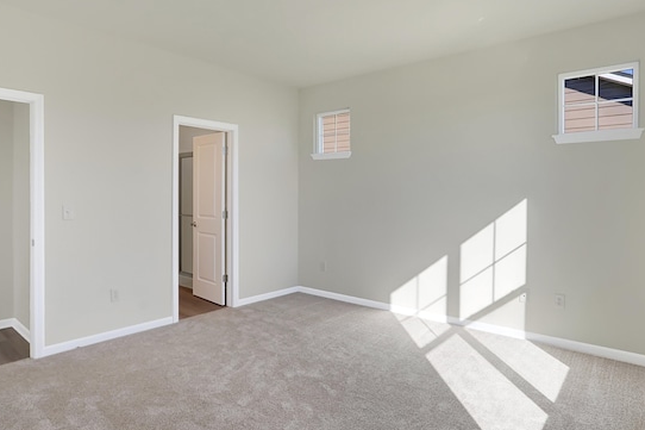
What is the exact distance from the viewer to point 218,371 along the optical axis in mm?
3143

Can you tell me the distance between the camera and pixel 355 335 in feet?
13.1

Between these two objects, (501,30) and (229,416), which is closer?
(229,416)

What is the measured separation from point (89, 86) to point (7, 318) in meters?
2.52

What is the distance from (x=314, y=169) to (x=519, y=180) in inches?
97.5

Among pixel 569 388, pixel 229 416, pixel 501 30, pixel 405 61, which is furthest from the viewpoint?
pixel 405 61

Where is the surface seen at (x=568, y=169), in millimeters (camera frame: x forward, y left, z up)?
(3672, -2101, 391)

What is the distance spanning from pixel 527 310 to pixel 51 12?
15.6 feet

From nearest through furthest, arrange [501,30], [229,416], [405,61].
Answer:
[229,416] → [501,30] → [405,61]

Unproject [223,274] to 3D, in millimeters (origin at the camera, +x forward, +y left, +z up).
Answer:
(4984, 1196, -709)

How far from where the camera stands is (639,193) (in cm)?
339

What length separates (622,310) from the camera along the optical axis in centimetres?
348

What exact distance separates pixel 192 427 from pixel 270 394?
0.57 m

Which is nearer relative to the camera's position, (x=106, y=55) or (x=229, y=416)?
(x=229, y=416)

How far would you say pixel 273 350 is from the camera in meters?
3.56

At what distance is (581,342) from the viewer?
3.65 m

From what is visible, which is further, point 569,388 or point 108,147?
point 108,147

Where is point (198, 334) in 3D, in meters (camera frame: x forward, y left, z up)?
(3.96, 1.19, -1.13)

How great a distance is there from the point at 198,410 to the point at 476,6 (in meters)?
3.41

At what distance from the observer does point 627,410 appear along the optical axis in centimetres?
268

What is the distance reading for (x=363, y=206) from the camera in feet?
16.4

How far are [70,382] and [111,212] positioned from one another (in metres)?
1.48

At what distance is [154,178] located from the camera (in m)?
4.07
